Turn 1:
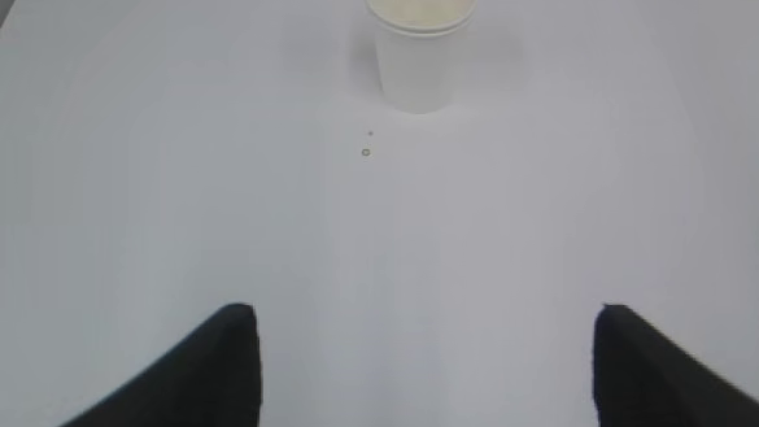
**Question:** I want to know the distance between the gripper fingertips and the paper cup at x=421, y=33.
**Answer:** 32.6 centimeters

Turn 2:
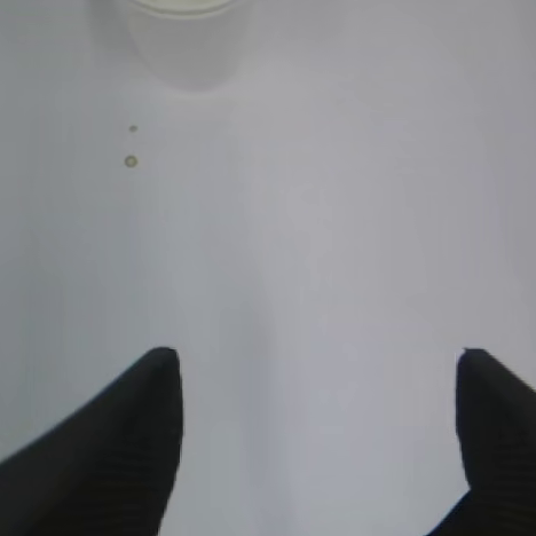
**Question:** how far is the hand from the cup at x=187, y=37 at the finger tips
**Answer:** 21.7 centimeters

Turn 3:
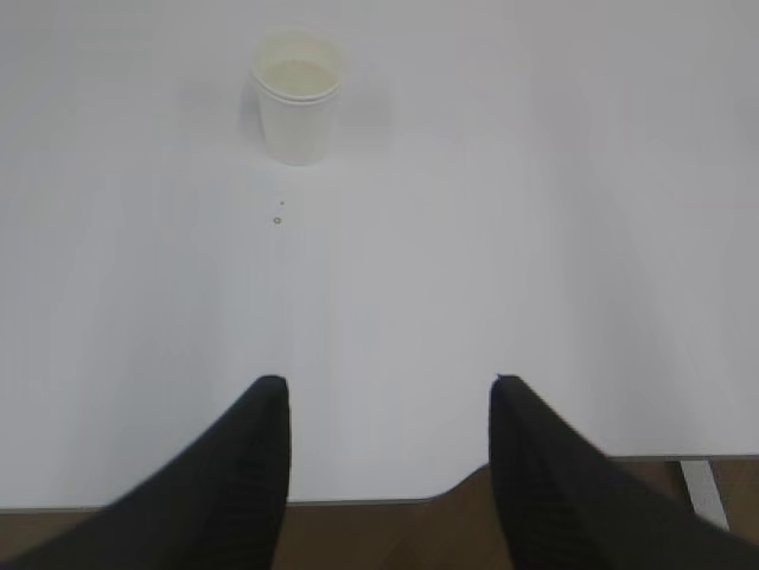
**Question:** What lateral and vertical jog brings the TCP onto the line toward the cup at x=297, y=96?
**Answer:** 6.5 centimeters to the left / 3.4 centimeters up

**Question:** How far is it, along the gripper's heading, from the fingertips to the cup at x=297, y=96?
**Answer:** 34.1 centimeters

